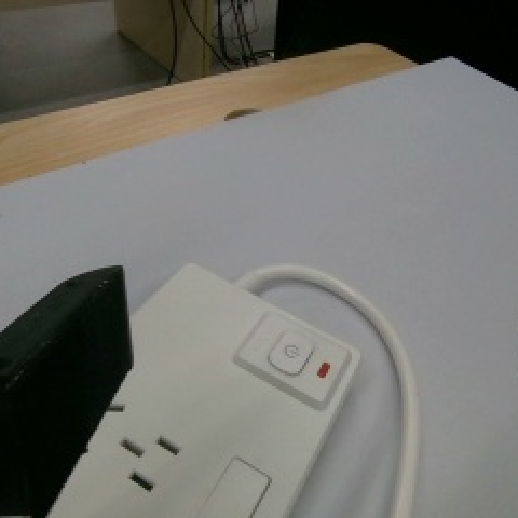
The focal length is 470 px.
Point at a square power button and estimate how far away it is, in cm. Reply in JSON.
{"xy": [296, 357], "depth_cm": 17.5}
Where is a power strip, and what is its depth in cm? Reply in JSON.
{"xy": [206, 441], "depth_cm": 15.0}
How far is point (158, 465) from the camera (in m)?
0.143
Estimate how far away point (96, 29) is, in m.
1.813
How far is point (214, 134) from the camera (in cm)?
31.6
